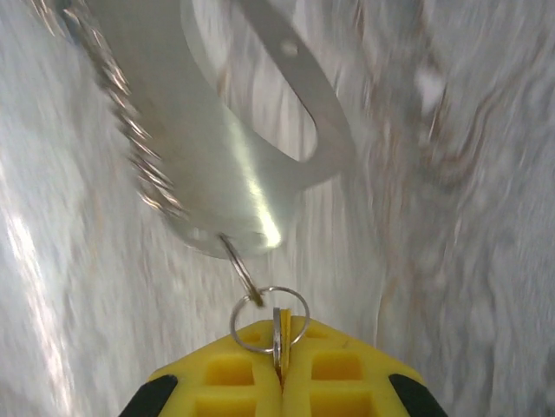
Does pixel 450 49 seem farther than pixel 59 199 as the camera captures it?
Yes

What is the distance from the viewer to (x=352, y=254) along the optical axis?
0.169 meters

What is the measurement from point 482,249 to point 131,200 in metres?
0.185

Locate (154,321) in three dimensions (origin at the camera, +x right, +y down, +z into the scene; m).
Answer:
(-0.053, 0.048, 0.144)

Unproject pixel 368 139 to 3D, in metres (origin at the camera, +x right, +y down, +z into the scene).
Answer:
(0.046, -0.036, 0.174)

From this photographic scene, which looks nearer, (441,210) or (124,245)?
(124,245)

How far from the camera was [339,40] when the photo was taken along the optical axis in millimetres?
172

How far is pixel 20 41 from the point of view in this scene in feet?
0.445

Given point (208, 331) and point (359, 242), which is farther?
point (359, 242)

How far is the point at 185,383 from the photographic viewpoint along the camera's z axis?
6.2 centimetres

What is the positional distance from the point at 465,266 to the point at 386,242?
0.051m

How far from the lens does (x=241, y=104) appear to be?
158mm

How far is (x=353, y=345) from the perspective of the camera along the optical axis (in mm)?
75

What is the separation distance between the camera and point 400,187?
178 millimetres

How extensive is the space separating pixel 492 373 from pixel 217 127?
199mm

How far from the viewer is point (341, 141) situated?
0.170 meters

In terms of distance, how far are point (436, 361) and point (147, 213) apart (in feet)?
0.541
